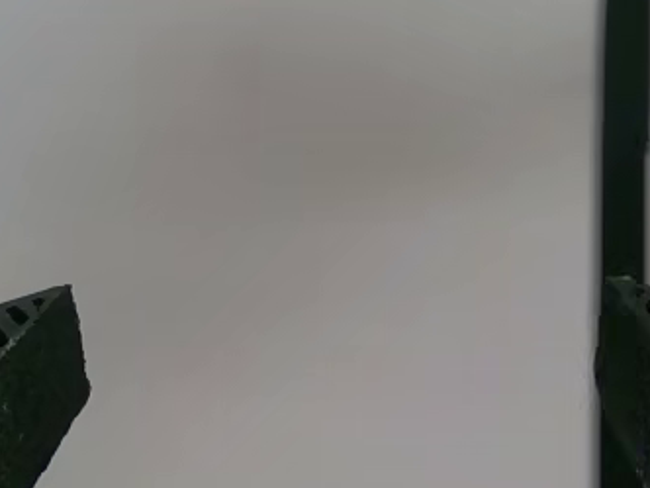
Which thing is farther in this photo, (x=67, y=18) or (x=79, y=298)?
(x=67, y=18)

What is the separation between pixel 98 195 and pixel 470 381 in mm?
193

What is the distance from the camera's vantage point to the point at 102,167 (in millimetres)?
367

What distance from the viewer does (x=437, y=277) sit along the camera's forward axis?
0.966ft

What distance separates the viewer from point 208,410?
32.2cm

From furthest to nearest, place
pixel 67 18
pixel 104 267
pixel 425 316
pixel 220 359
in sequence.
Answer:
pixel 67 18, pixel 104 267, pixel 220 359, pixel 425 316

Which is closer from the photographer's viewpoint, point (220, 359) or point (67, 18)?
point (220, 359)

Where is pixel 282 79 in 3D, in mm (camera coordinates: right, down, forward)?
(-17, -69, 338)

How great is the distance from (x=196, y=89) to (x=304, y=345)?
127 millimetres

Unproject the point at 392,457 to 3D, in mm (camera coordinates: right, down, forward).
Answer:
(26, 82, 287)

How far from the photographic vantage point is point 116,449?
0.336 metres

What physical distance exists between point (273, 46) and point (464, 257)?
0.419 feet

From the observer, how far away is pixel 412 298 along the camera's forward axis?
0.975ft

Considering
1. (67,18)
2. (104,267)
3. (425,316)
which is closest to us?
(425,316)

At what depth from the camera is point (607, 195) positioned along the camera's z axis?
275mm

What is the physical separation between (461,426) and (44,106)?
253mm

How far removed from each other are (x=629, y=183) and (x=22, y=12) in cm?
30.5

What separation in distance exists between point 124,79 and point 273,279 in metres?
0.125

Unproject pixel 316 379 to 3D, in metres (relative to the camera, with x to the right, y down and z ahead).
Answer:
(-0.003, 0.054, 0.306)

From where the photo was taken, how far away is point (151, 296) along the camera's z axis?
0.343m

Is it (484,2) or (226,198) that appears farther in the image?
(226,198)

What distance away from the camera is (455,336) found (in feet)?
0.943

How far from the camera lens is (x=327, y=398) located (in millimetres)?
302
